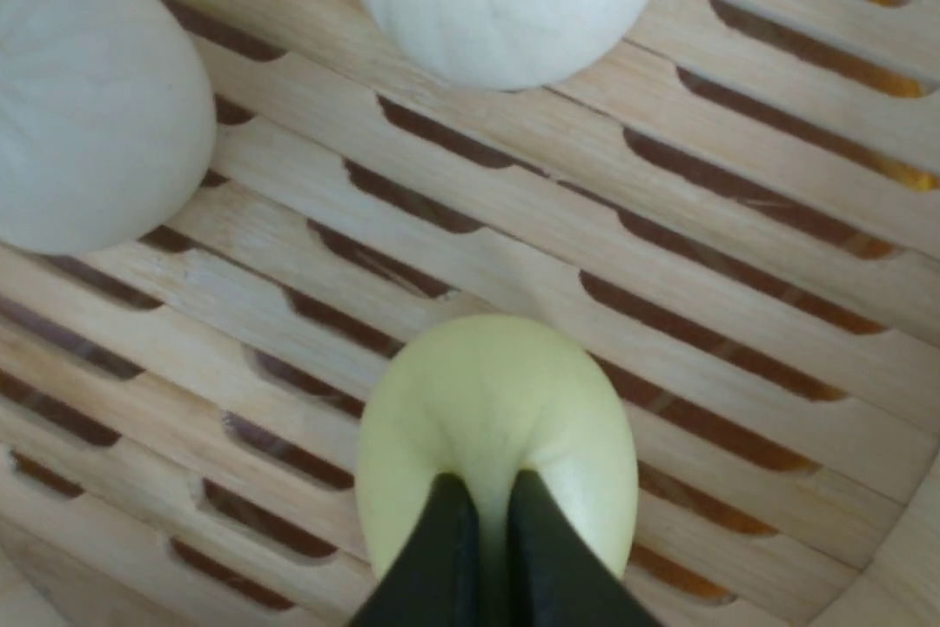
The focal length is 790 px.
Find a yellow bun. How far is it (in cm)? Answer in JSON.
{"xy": [493, 406], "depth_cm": 11.9}
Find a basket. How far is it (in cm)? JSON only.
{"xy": [713, 205], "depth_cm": 14.6}
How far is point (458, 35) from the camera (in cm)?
12.5
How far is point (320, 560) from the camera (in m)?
0.160
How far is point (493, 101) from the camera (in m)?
0.150
